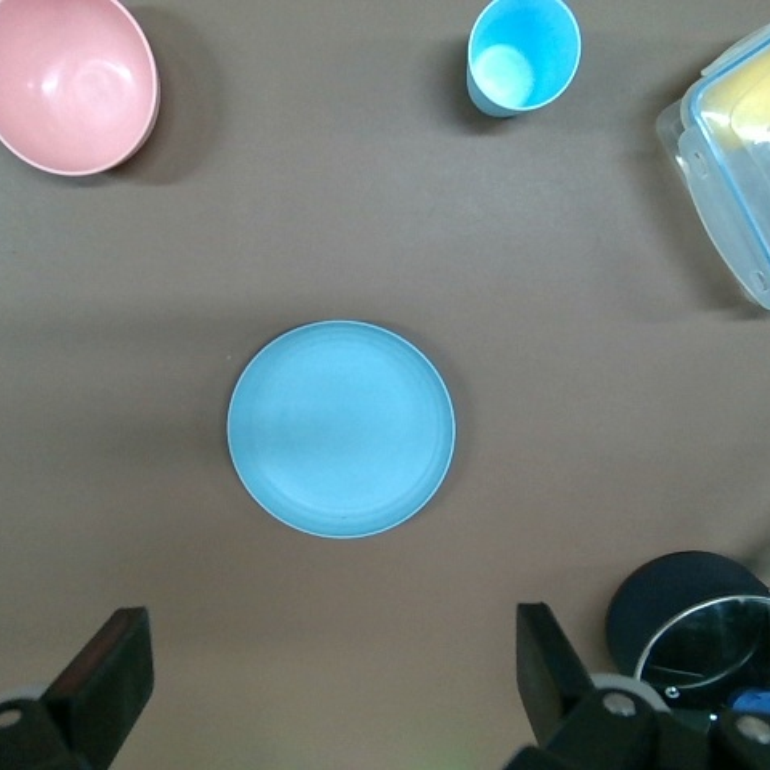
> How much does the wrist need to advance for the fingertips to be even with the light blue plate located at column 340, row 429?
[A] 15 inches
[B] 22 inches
A
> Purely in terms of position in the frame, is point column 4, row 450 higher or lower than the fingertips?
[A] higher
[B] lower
A
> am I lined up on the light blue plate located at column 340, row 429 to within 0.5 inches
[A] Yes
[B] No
B
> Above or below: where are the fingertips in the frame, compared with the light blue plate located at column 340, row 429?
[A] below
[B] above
A
